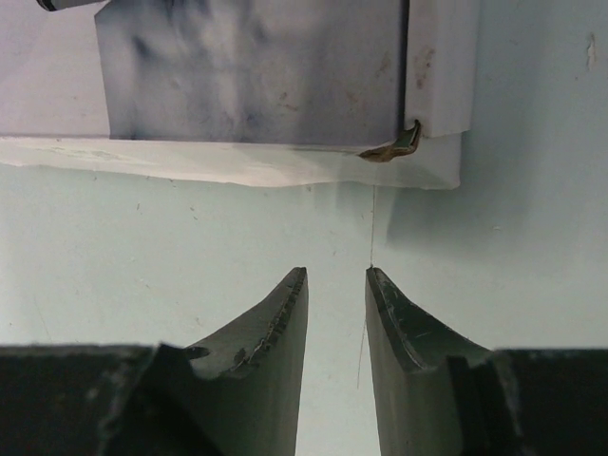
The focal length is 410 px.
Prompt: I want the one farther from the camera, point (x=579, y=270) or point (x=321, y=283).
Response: point (x=321, y=283)

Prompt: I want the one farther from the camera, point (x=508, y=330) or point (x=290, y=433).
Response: point (x=508, y=330)

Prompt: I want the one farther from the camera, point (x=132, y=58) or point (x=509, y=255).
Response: point (x=509, y=255)

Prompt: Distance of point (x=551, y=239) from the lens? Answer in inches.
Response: about 4.9 inches

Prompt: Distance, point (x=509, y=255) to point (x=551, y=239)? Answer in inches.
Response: about 0.5 inches

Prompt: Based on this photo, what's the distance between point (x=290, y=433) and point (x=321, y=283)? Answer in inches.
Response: about 3.4 inches

